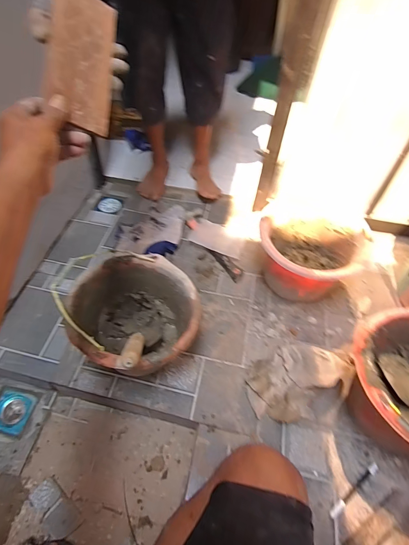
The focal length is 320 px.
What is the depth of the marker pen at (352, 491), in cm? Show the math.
Opposite edges: (376, 463), (330, 517)
Real size parallel to the image plane ~ 14.1 cm
Apparent size = sqrt((376 - 330)**2 + (517 - 463)**2) = 71 px
Depth = focal length * real size / apparent size = 320 * 14.1 / 71 = 63.5 cm
